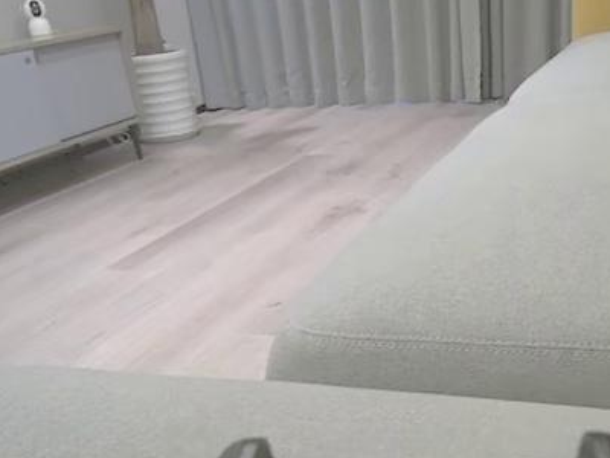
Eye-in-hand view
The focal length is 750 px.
Which is nearer to us in this shot, the surface at (x=378, y=364) or the surface at (x=389, y=99)?
the surface at (x=378, y=364)
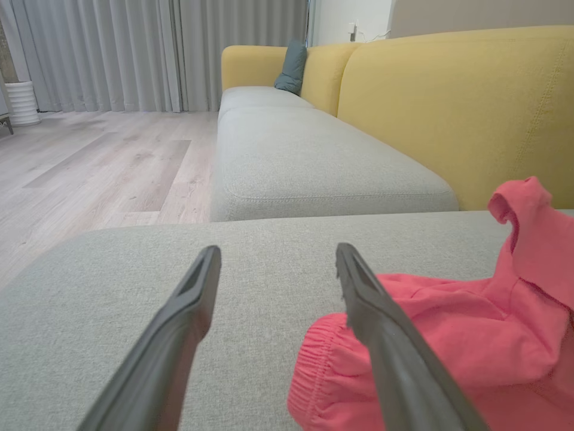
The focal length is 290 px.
Which is nearer to us in this shot, the surface at (x=342, y=112) or the white ribbed cylinder near (x=22, y=103)?
the surface at (x=342, y=112)
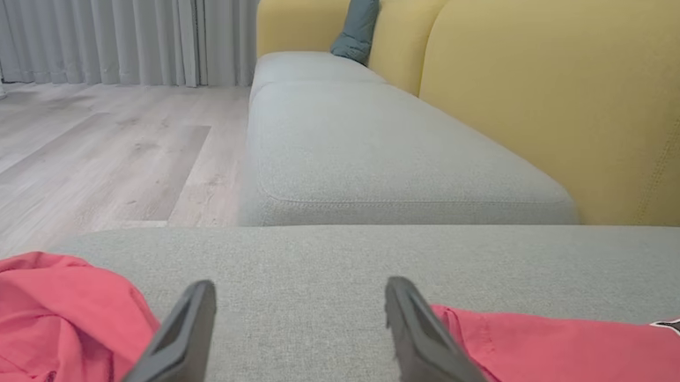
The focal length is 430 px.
Which is nearer to us in this shot, the teal throw pillow near (x=358, y=25) or the surface at (x=505, y=135)?
the surface at (x=505, y=135)
